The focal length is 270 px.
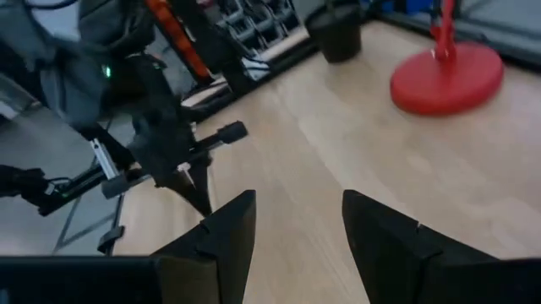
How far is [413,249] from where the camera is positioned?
0.062 m

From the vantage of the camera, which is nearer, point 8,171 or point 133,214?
point 133,214

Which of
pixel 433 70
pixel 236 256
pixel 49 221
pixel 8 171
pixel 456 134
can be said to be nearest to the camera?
pixel 236 256

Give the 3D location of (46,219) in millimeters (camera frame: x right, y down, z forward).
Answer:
(-2177, 646, 2616)

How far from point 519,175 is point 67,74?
45.1 centimetres

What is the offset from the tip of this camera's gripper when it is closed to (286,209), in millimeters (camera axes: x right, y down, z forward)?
(11, 62, 280)

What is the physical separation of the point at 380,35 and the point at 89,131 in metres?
0.691

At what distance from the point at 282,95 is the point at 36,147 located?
4435 mm

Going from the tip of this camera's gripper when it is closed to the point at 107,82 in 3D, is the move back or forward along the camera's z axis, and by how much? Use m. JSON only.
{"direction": "forward", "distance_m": 0.128}

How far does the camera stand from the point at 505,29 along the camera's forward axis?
1555 mm

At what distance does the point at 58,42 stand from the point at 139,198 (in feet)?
1.353

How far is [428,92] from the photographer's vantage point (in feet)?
1.267

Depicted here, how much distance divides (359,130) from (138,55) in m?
0.322

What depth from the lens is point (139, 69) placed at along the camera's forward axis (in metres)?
0.285

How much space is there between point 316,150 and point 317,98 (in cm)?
14.3

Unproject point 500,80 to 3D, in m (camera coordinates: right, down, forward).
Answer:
(0.304, -0.097, 0.359)

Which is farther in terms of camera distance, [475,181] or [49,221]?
[49,221]

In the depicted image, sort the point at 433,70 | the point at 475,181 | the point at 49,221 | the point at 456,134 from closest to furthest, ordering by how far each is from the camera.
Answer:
the point at 475,181 < the point at 456,134 < the point at 433,70 < the point at 49,221

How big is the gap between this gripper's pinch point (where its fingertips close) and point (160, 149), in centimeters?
21.0

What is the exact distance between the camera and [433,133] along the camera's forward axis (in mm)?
368

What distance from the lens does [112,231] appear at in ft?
1.737

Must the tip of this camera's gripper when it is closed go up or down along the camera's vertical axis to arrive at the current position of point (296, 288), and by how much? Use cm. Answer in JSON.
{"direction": "down", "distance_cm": 13.5}

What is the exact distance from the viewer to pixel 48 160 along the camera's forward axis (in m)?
3.162

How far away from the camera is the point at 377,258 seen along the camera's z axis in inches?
3.09

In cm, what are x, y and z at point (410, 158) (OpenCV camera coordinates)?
(18.2, 0.7, 35.8)

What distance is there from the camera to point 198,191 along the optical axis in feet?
1.105
